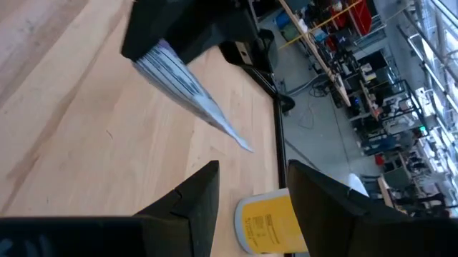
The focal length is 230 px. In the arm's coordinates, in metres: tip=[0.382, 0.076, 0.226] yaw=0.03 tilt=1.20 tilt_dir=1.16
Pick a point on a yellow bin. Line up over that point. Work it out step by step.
Yellow bin: pixel (268, 229)
Where the gripper would land: (76, 239)
Gap right in the picture ≈ 0.256 m
Gap up in the picture ≈ 0.046 m
Picture right, in the arm's axes = (cos(yaw), sin(yaw)) = (cos(0.03), sin(0.03)) = (1.000, 0.030)
Picture up, in the arm's axes = (-sin(yaw), cos(yaw)) = (-0.030, 1.000)
Move = gap right × picture right + gap up × picture up = 0.256 × (1.000, 0.030) + 0.046 × (-0.030, 1.000) = (0.255, 0.054) m
Goal = tip + move = (0.382, 0.076) + (0.255, 0.054) = (0.637, 0.130) m
Length of the move = √(0.255² + 0.054²) = 0.261 m
Lined up to begin with (within 0.02 m)? 0.261 ≥ 0.02, so no
